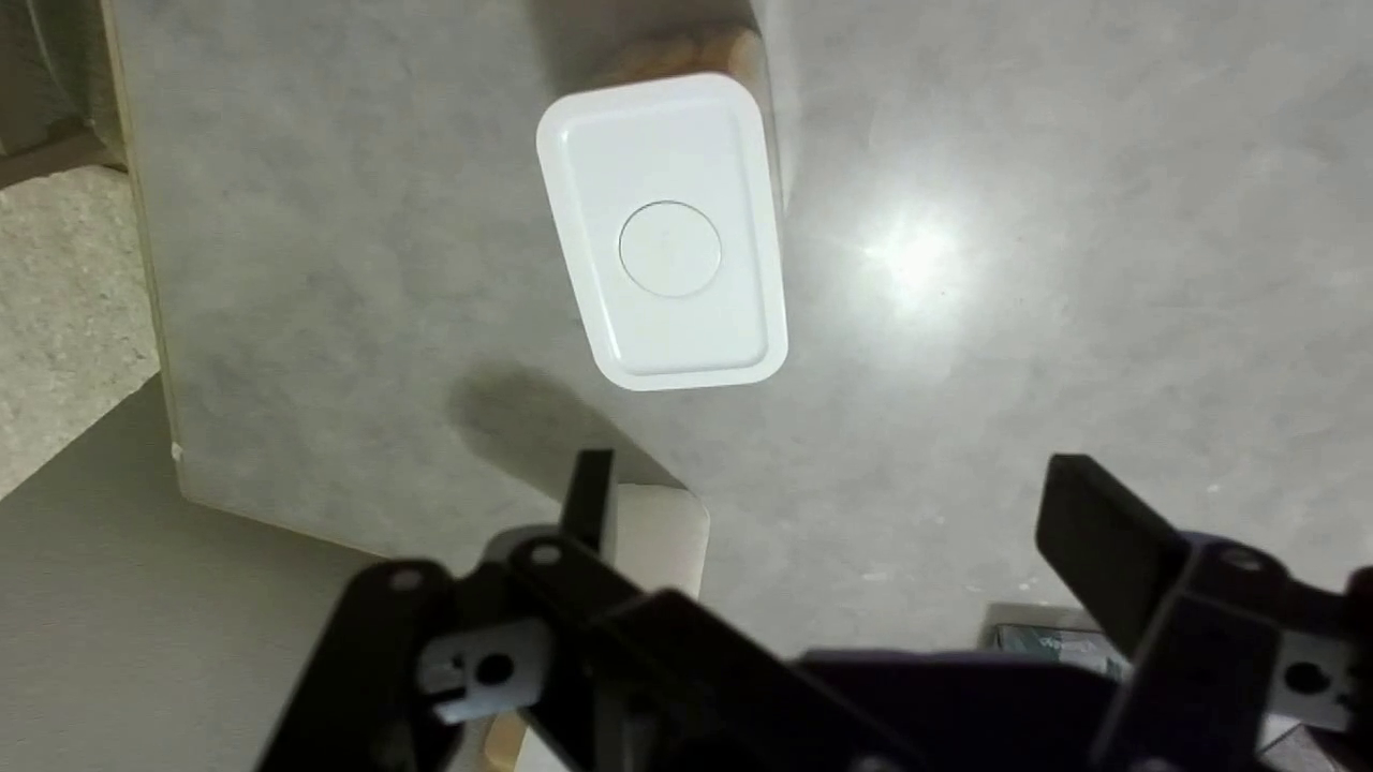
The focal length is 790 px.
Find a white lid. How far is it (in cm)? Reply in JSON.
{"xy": [650, 146], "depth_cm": 36.1}
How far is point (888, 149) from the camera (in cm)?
50.7
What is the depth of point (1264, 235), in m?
0.506
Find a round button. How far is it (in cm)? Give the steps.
Location: (669, 239)
Opposite edges: (620, 249), (720, 249)
Apparent span = 720 - 620 = 100 px
Physical span ~ 5.0 cm
Depth = focal length * physical span / apparent span = 790 * 5.0 / 100 = 39.5 cm
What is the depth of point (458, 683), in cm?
11.1
